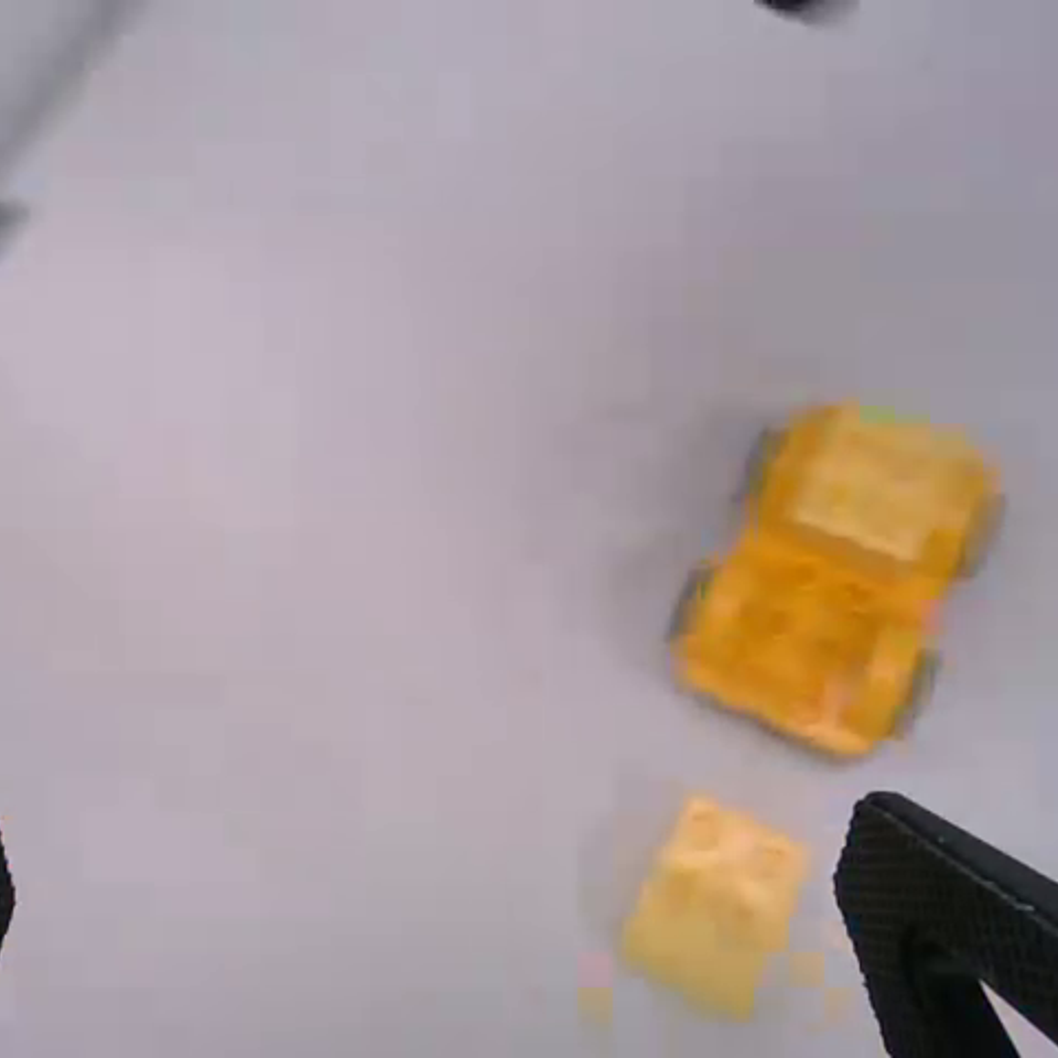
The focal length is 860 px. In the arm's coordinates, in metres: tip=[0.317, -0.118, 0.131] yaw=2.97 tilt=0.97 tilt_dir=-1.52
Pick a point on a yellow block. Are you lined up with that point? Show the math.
Yellow block: at (717, 907)
Where the gripper would land if it went straight down: (610, 925)
Gap right in the image ≈ 0.029 m
Gap up in the image ≈ 0.003 m
Image right, in the arm's axes = (cos(yaw), sin(yaw)) = (cos(2.97), sin(2.97)) = (-0.985, 0.171)
Image up, in the arm's axes = (-sin(yaw), cos(yaw)) = (-0.171, -0.985)
Move = gap right × image right + gap up × image up = 0.029 × (-0.985, 0.171) + 0.003 × (-0.171, -0.985) = (-0.029, 0.002) m
Goal = tip + move = (0.317, -0.118) + (-0.029, 0.002) = (0.288, -0.116) m
Distance to move = √((-0.029)² + 0.002²) = 0.029 m
Lined up (within 0.02 m)? 0.029 ≥ 0.02, so no
